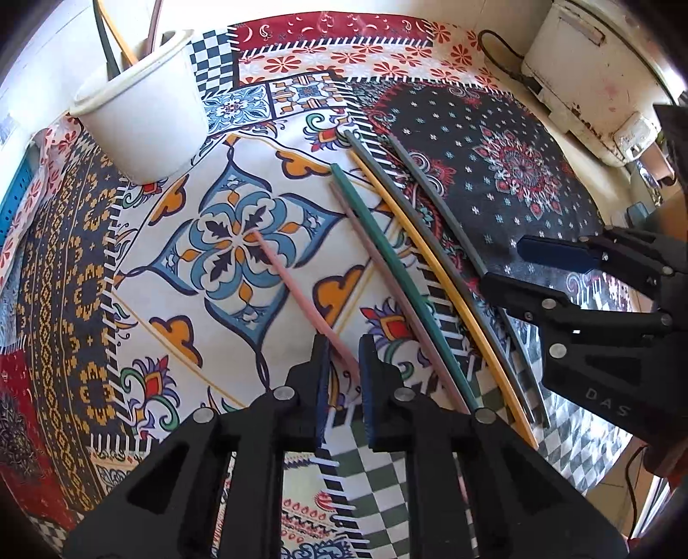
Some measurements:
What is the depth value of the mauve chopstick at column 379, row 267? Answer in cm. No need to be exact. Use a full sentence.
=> Along the camera's viewing axis, the mauve chopstick at column 379, row 267 is 14 centimetres out.
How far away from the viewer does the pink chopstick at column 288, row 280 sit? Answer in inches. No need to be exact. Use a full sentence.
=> The pink chopstick at column 288, row 280 has a depth from the camera of 5 inches.
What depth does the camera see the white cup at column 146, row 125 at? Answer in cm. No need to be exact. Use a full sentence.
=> The distance from the camera to the white cup at column 146, row 125 is 11 centimetres.
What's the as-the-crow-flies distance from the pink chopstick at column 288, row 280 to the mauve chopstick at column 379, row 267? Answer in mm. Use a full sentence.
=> The mauve chopstick at column 379, row 267 lies at a distance from the pink chopstick at column 288, row 280 of about 49 millimetres.
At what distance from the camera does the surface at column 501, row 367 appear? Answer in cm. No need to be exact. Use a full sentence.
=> The camera sees the surface at column 501, row 367 at a depth of 13 centimetres.
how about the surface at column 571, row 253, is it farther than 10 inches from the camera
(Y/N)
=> N.
